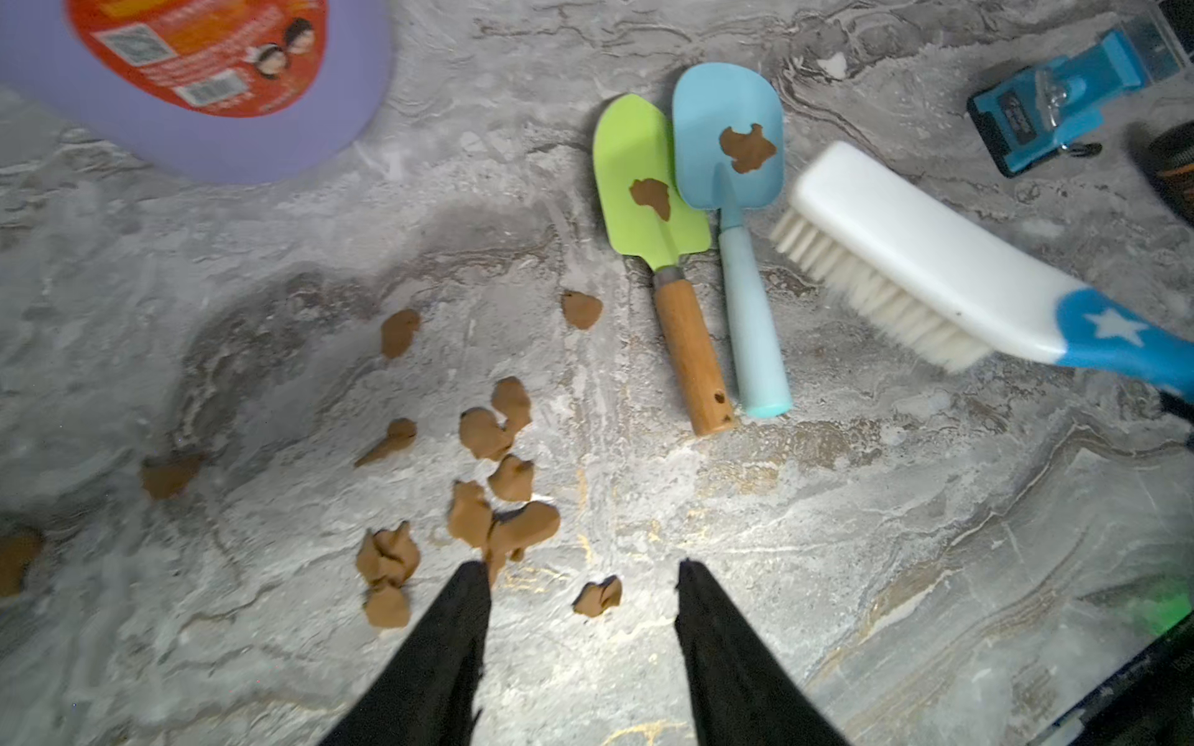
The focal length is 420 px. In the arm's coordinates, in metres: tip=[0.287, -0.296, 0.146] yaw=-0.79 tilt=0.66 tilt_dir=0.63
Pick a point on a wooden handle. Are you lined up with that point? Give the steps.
Wooden handle: pixel (694, 361)
Going straight down, the gripper lands at: (560, 499)
Offset right in the picture ~ 0.068 m
Offset up in the picture ~ 0.068 m
Picture right, in the arm's axes = (cos(yaw), sin(yaw)) = (cos(-0.79), sin(-0.79)) = (0.704, -0.710)
Picture up, in the arm's axes = (-sin(yaw), cos(yaw)) = (0.710, 0.704)
Move = offset right * picture right + offset up * picture up = 0.068 * (0.704, -0.710) + 0.068 * (0.710, 0.704) = (0.096, 0.000) m
Goal = tip + move = (0.287, -0.296) + (0.096, 0.000) = (0.383, -0.296) m
Distance to move = sqrt(0.096**2 + 0.000**2) = 0.096 m
Lined up (within 0.02 m)? 0.096 >= 0.02, so no
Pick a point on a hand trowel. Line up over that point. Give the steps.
Hand trowel: pixel (657, 229)
Going straight down, the gripper lands at: (560, 499)
Offset right in the picture ~ 0.055 m
Offset up in the picture ~ 0.147 m
Picture right, in the arm's axes = (cos(yaw), sin(yaw)) = (cos(-0.79), sin(-0.79)) = (0.704, -0.710)
Picture up, in the arm's axes = (-sin(yaw), cos(yaw)) = (0.710, 0.704)
Move = offset right * picture right + offset up * picture up = 0.055 * (0.704, -0.710) + 0.147 * (0.710, 0.704) = (0.143, 0.064) m
Goal = tip + move = (0.287, -0.296) + (0.143, 0.064) = (0.430, -0.232) m
Distance to move = sqrt(0.143**2 + 0.064**2) = 0.157 m
Lined up already (within 0.02 m)? 0.157 >= 0.02, so no
